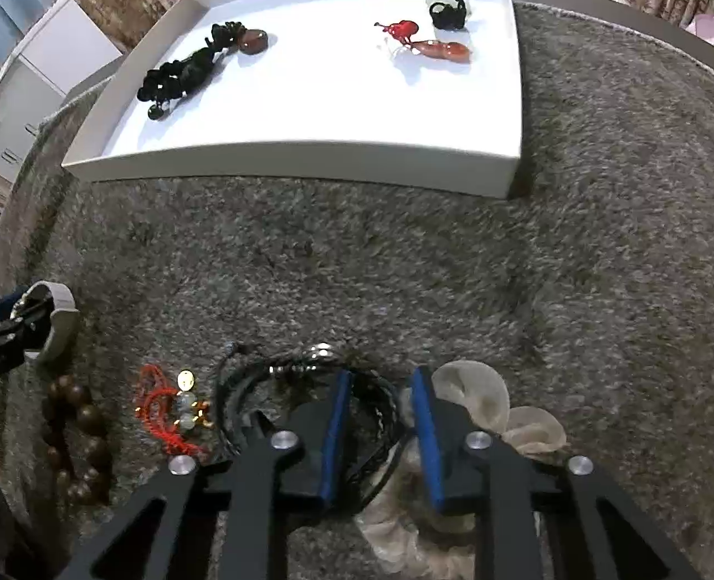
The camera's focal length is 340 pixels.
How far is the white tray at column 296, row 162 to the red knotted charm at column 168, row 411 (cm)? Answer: Approx. 14.2 cm
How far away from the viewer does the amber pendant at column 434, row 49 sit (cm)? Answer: Approx. 16.4 cm
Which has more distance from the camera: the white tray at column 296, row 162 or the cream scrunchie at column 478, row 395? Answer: The white tray
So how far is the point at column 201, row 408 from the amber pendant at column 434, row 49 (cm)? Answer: Approx. 23.6 cm
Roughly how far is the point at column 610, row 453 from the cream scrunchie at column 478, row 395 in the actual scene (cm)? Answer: Approx. 7.1 cm
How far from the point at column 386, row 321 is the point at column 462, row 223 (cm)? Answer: Approx. 5.4 cm
